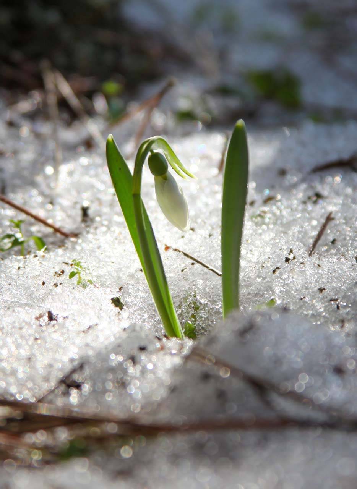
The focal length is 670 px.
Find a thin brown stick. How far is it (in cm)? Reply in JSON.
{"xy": [52, 109], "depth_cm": 36.8}
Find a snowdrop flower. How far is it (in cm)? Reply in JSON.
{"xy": [169, 192], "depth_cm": 20.2}
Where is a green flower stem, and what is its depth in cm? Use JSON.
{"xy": [143, 222], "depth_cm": 19.5}
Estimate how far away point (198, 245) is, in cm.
24.1
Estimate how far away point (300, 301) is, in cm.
20.9
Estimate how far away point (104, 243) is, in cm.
24.7
